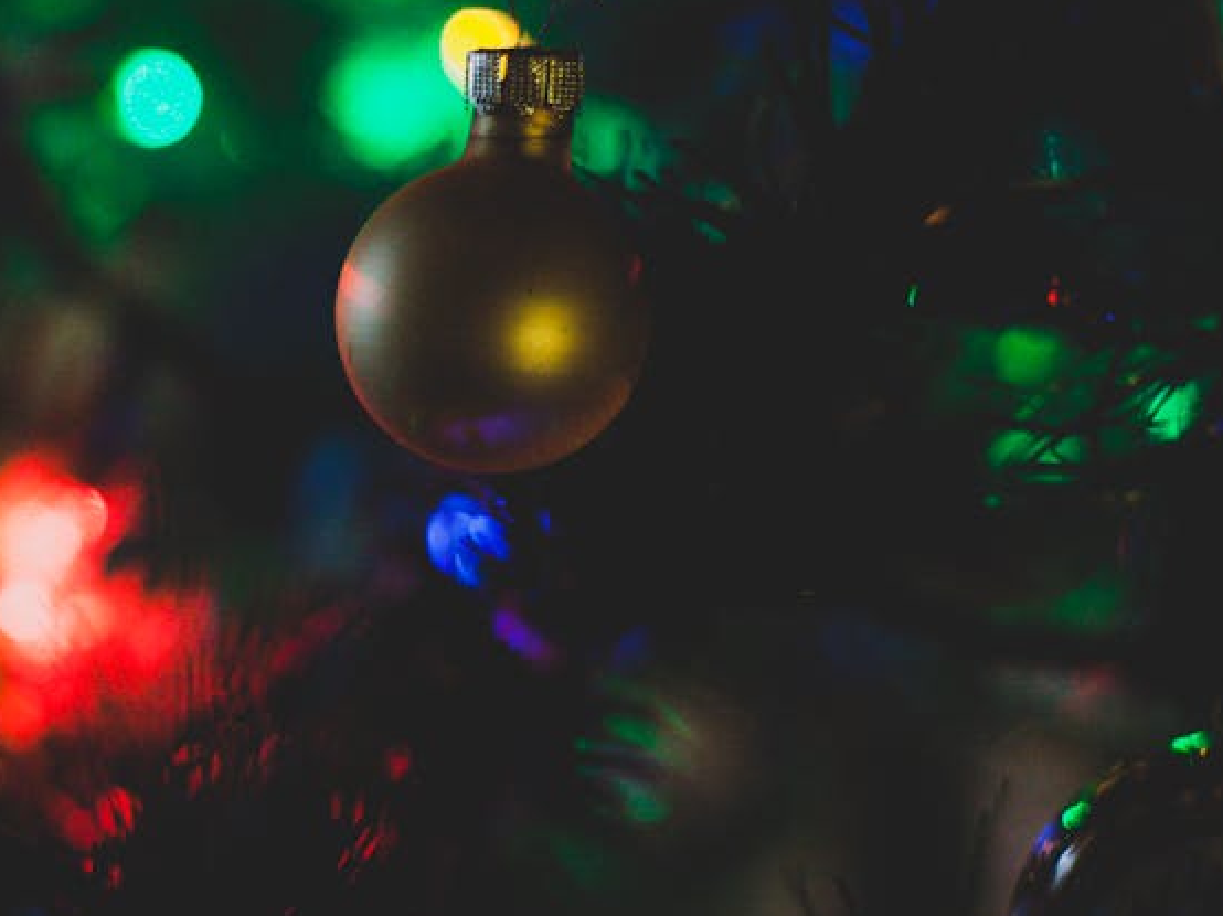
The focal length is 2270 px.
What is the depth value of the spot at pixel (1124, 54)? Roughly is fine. About 0.30 m
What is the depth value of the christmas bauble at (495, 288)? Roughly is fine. About 0.27 m
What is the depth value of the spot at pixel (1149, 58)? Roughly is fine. About 0.30 m
